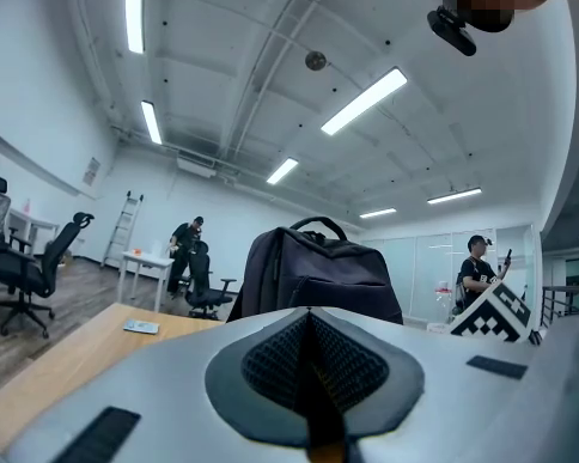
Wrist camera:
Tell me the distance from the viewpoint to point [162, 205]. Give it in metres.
3.96 m

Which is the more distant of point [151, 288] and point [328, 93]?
point [151, 288]

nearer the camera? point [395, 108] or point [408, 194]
point [395, 108]

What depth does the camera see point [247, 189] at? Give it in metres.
4.69 m

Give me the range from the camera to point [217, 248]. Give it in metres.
4.43 m

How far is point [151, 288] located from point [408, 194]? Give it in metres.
7.15 m

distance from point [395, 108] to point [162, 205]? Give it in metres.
5.30 m

